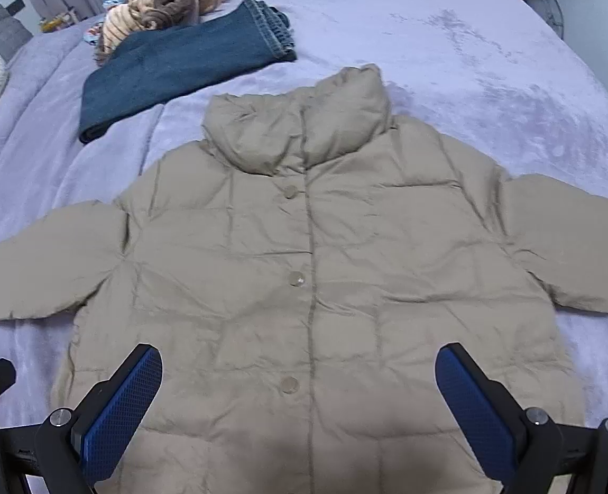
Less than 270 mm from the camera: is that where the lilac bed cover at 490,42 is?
No

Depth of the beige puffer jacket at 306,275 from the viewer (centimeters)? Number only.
30.4

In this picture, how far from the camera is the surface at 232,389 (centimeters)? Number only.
26.0

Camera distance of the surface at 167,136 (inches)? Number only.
17.6

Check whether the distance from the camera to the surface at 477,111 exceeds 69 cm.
No

